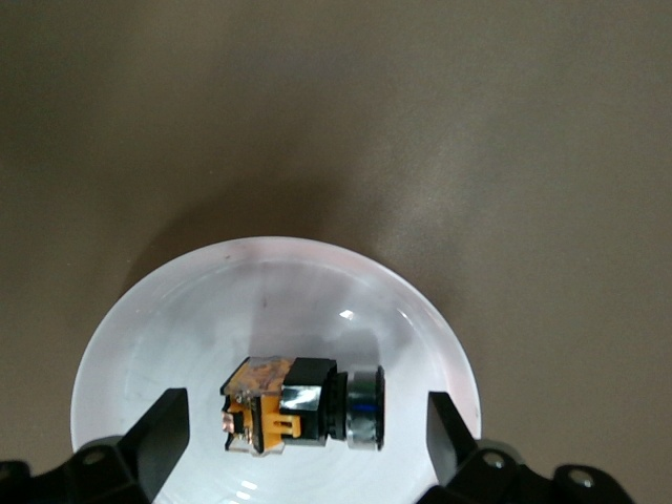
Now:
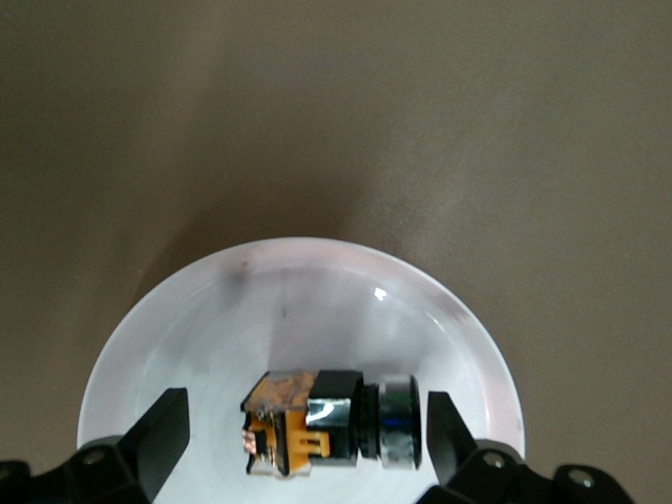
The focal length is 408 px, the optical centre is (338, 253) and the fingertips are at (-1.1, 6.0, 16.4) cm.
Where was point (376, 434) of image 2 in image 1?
[343, 418]
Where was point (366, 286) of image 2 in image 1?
[342, 282]
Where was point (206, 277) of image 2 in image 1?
[191, 269]
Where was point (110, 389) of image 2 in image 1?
[101, 370]
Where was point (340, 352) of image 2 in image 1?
[316, 341]
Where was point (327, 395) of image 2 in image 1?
[300, 382]
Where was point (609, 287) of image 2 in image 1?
[571, 288]
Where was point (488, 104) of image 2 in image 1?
[465, 110]
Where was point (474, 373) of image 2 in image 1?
[439, 365]
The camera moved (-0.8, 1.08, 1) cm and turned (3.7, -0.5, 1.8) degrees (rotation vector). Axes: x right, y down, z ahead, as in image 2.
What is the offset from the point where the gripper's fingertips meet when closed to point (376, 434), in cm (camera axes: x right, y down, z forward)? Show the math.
Match in image 1: (343, 418)
Lens distortion: small
With the camera's turn undone = (343, 418) rotated by (-3.7, 0.5, -1.8) degrees = (353, 449)
Parallax in x = 353 − 376 = -23 px
Pixels from centre = 353 − 338 = 15 px
Depth = (focal length × move right − pixels from centre × move ahead) ÷ parallax = (408 × (-0.8) − 15 × 1) ÷ (-23) = (-326.4 − 15) ÷ (-23) = -341.4 ÷ (-23) = 14.8 cm
Right of the camera = (x − centre x) × depth ÷ focal length = (376 − 338) × 14.8 ÷ 408 = 1.4 cm
Down from the camera = (y − centre y) × depth ÷ focal length = (434 − 253) × 14.8 ÷ 408 = 6.6 cm
From the fingertips = (right, down, depth) − fingertips = (1.4, 6.6, 14.8) − (-1.1, 6.0, 16.4) = (2.5, 0.6, -1.6) cm
Between the fingers? maybe
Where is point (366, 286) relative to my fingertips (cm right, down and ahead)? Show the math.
Match in image 1: (342, 282)
Lens distortion: small
With the camera's turn undone = (342, 282) rotated by (-3.7, 0.5, -1.8) degrees = (347, 308)
Parallax in y = 308 − 286 = 22 px
Pixels from centre = 308 − 253 = 55 px
Depth = (focal length × move down − pixels from centre × move ahead) ÷ parallax = (408 × 1.08 − 55 × 1) ÷ 22 = (440.64 − 55) ÷ 22 = 385.64 ÷ 22 = 17.5 cm
Right of the camera = (x − centre x) × depth ÷ focal length = (366 − 338) × 17.5 ÷ 408 = 1.2 cm
Down from the camera = (y − centre y) × depth ÷ focal length = (286 − 253) × 17.5 ÷ 408 = 1.4 cm
From the fingertips = (right, down, depth) − fingertips = (1.2, 1.4, 17.5) − (-1.1, 6.0, 16.4) = (2.3, -4.6, 1.1) cm
Between the fingers? no
